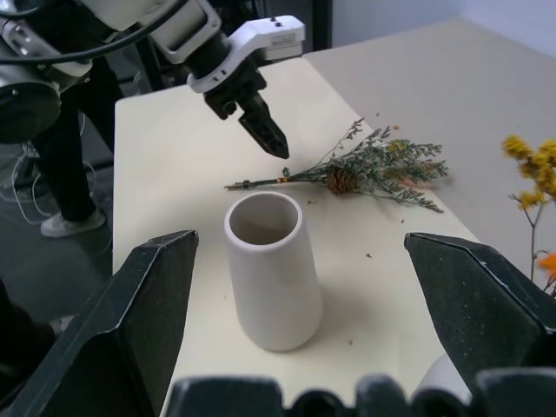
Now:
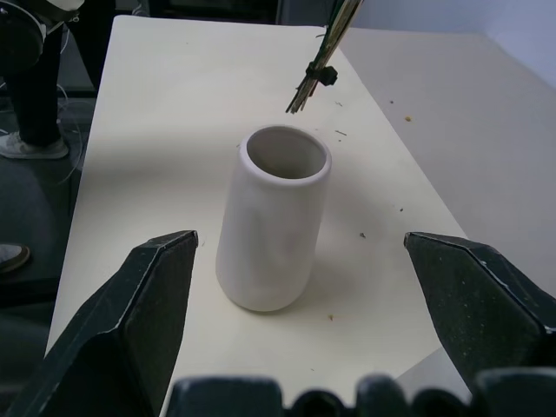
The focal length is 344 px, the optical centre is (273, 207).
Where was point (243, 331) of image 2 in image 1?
[273, 371]
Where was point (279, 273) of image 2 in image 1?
[288, 317]
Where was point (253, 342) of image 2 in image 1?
[284, 380]
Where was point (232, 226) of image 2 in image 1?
[239, 286]
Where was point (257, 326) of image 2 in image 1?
[285, 364]
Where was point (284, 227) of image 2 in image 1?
[278, 281]
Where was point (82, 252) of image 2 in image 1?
hidden
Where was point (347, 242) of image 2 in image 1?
[355, 266]
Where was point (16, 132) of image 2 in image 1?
[58, 213]
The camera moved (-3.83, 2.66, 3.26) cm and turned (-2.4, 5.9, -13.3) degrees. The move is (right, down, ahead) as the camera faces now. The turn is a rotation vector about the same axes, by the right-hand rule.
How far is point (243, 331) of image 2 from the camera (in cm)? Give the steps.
Match in image 1: (273, 371)
Lens distortion: small
Without the rotation = (273, 371) rotated by (2.4, -5.9, 13.3) degrees = (202, 347)
Shift in x = 202 − 243 = -41 px
Pixels from centre = 202 − 273 = -71 px
Depth = (focal length × move right − pixels from centre × move ahead) ÷ shift = (344 × (-3.83) − (-71) × 3.26) ÷ (-41) = (-1317.52 − (-231.46)) ÷ (-41) = -1086.06 ÷ (-41) = 26.5 cm
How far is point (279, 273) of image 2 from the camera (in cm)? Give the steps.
Match in image 1: (288, 317)
Lens distortion: small
Without the rotation = (288, 317) rotated by (2.4, -5.9, 13.3) degrees = (229, 298)
Shift in x = 229 − 279 = -50 px
Pixels from centre = 229 − 273 = -44 px
Depth = (focal length × move right − pixels from centre × move ahead) ÷ shift = (344 × (-3.83) − (-44) × 3.26) ÷ (-50) = (-1317.52 − (-143.44)) ÷ (-50) = -1174.08 ÷ (-50) = 23.5 cm
